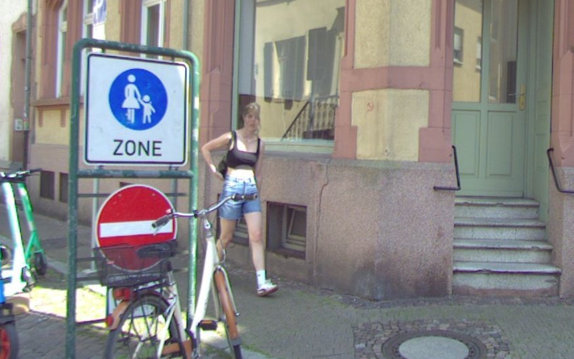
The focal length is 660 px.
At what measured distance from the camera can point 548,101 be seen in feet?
20.4

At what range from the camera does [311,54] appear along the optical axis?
949cm

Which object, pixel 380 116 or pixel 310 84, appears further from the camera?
pixel 310 84

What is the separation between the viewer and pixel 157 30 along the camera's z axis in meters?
10.2

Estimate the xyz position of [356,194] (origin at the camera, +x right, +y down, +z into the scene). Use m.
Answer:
(0.65, 0.13, 6.00)

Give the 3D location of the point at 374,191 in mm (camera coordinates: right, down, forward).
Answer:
(784, 105, 5802)

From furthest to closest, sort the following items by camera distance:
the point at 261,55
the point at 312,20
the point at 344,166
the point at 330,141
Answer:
the point at 312,20
the point at 261,55
the point at 330,141
the point at 344,166

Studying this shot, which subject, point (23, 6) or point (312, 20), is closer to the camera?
point (312, 20)

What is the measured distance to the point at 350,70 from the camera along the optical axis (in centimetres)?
619

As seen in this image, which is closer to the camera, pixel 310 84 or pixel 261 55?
pixel 261 55

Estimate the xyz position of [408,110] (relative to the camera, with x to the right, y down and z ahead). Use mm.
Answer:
(1095, -590, 5809)

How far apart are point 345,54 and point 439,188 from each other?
158cm

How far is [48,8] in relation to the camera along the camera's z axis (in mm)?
13326

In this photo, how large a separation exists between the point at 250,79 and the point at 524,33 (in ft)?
11.6

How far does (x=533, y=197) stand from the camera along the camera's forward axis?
255 inches

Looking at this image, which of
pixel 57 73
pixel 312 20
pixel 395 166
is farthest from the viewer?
pixel 57 73

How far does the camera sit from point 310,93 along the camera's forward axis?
950 centimetres

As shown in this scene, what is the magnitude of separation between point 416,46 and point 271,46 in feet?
11.4

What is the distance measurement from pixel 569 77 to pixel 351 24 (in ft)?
6.78

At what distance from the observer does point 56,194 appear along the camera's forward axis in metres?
12.3

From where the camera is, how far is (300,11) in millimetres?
9273

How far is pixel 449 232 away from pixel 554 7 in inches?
92.1

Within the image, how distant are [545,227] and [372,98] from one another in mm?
2052
